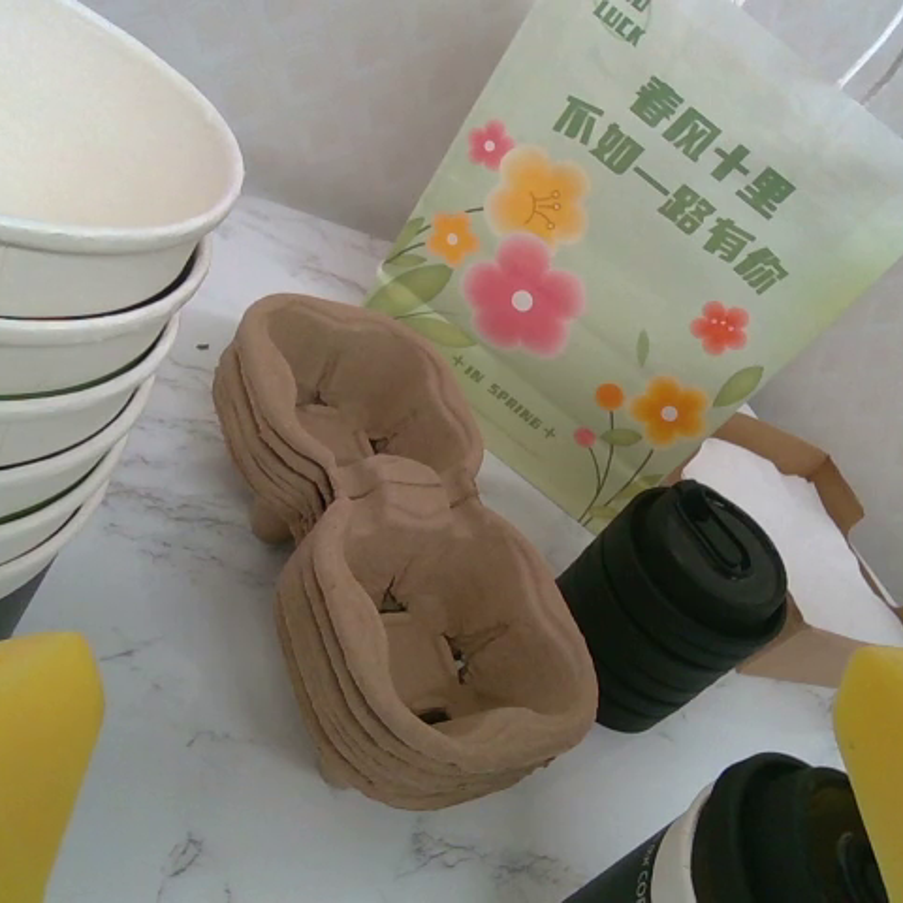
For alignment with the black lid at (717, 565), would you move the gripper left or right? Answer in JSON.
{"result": "right"}

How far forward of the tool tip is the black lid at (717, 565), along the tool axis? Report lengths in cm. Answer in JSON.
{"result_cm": 19.3}

